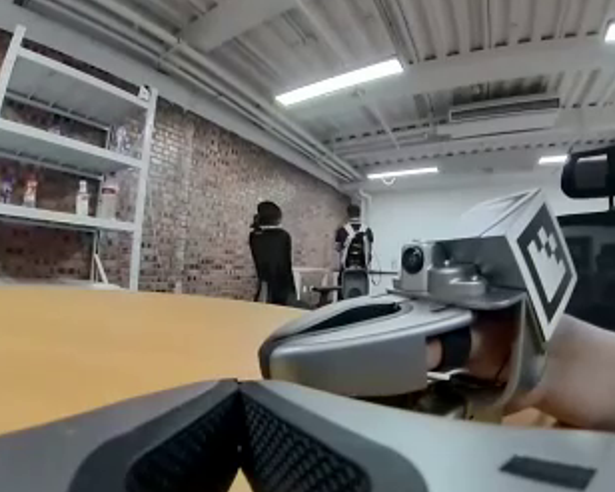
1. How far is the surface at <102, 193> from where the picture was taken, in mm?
About 1575 millimetres
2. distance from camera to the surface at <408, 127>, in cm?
About 457.7 centimetres
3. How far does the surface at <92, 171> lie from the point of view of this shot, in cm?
About 179.2 centimetres
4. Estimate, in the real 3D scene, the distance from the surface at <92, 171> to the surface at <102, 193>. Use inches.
About 16.6 inches
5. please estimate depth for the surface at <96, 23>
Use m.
About 1.558 metres
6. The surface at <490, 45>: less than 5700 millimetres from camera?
Yes
